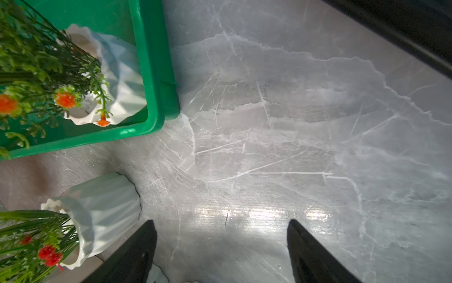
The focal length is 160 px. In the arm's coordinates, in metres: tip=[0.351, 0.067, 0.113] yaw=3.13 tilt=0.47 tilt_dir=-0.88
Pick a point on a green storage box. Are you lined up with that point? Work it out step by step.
Green storage box: at (123, 19)
Where the gripper would land: (248, 174)
Error right in the picture: about -0.176 m
Error up in the picture: about 0.188 m
Picture right, in the arm's axes = (cos(yaw), sin(yaw)) = (cos(3.13), sin(3.13)) = (-1.000, 0.012)
Picture up, in the arm's axes = (-sin(yaw), cos(yaw)) = (-0.012, -1.000)
Move = error right * picture right + error up * picture up = -0.176 * (-1.000, 0.012) + 0.188 * (-0.012, -1.000) = (0.174, -0.190) m
New position = tip + move = (0.351, 0.067) + (0.174, -0.190) = (0.525, -0.123) m
Distance to move = sqrt(0.174^2 + (-0.190)^2) = 0.258 m
Lined up (within 0.02 m)? 0.258 >= 0.02, so no
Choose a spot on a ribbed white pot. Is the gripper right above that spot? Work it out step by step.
Ribbed white pot: at (101, 203)
Where the gripper would land: (248, 174)
Error right in the picture: about -0.179 m
Error up in the picture: about -0.040 m
Picture right, in the arm's axes = (cos(yaw), sin(yaw)) = (cos(3.13), sin(3.13)) = (-1.000, 0.012)
Picture up, in the arm's axes = (-sin(yaw), cos(yaw)) = (-0.012, -1.000)
Move = error right * picture right + error up * picture up = -0.179 * (-1.000, 0.012) + (-0.040) * (-0.012, -1.000) = (0.179, 0.038) m
New position = tip + move = (0.351, 0.067) + (0.179, 0.038) = (0.530, 0.105) m
Distance to move = sqrt(0.179^2 + 0.038^2) = 0.183 m
Lined up (within 0.02 m)? 0.183 >= 0.02, so no
